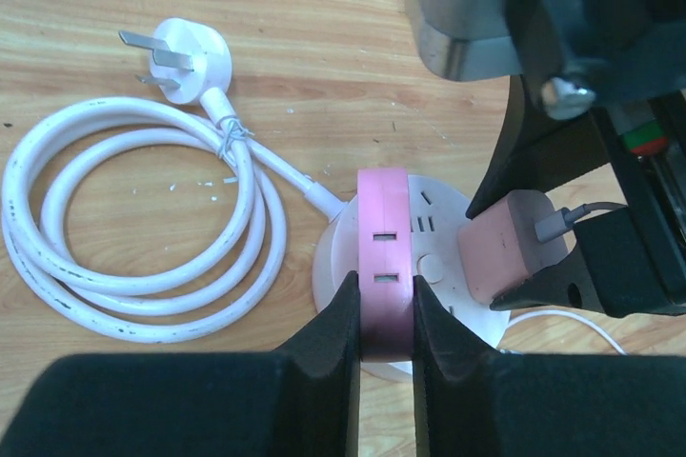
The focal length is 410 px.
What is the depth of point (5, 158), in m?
0.160
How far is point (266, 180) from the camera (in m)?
0.201
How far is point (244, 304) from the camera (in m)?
0.177
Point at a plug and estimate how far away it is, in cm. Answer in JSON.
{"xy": [191, 57], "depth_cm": 18.1}
